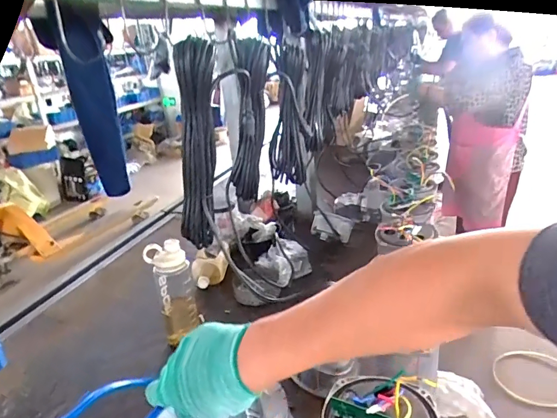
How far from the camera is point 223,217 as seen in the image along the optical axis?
141.3cm

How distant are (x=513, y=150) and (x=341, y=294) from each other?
1.816 m

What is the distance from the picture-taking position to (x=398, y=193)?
106.0 centimetres

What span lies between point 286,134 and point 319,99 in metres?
0.372

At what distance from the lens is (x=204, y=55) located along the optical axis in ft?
2.156

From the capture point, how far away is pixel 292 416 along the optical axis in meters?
0.782

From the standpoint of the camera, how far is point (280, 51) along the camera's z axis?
109.4 centimetres

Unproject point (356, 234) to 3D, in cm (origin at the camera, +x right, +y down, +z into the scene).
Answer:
(26.8, 8.7, 144.0)

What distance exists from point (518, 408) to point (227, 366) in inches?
67.31

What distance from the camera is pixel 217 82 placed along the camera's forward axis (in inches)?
60.43

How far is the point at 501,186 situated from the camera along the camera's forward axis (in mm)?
2036

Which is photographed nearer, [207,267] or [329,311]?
[329,311]

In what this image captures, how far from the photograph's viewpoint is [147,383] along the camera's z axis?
47.7 cm

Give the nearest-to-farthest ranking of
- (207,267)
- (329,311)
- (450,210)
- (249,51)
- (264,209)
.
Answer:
(329,311) < (249,51) < (207,267) < (264,209) < (450,210)

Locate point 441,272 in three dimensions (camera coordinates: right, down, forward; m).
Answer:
(0.145, 0.057, 0.376)

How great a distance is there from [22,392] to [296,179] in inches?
34.11

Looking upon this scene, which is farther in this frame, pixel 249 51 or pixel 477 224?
pixel 477 224

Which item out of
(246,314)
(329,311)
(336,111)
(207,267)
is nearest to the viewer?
(329,311)

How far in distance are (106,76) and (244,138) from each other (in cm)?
29.7

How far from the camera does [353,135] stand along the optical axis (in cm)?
263.8

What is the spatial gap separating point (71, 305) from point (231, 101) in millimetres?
849

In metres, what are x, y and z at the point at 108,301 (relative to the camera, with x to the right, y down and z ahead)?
(-0.526, 0.285, 1.303)

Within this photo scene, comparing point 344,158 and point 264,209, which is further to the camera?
point 344,158
